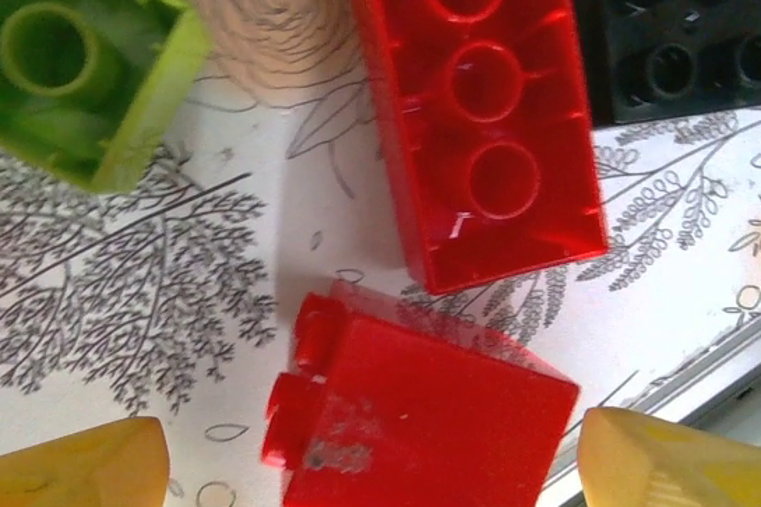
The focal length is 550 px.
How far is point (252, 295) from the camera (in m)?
0.11
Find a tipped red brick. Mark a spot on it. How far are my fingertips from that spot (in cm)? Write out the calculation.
Where the fingertips would meet: at (372, 440), depth ≈ 9.4 cm
Tipped red brick: at (420, 442), depth ≈ 8.3 cm
Forward = object depth - fingertip depth = 8.3 - 9.4 = -1.1 cm
Right of the fingertips ≈ 0.7 cm
Down from the fingertips ≈ -0.4 cm
Straight-line distance = √(forward² + right² + down²) = √((-1.1)² + 0.7² + (-0.4)²) = 1.4 cm
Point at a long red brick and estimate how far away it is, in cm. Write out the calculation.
Pixel: (476, 88)
Edge pixels: (376, 103), (583, 67)
Apparent size = √((583 - 376)² + (103 - 67)²) = 210 px
Actual size ≈ 3.4 cm
Depth = focal length · actual size / apparent size = 550 · 3.4 / 210 = 8.9 cm
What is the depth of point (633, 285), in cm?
11.6
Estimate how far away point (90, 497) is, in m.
0.07
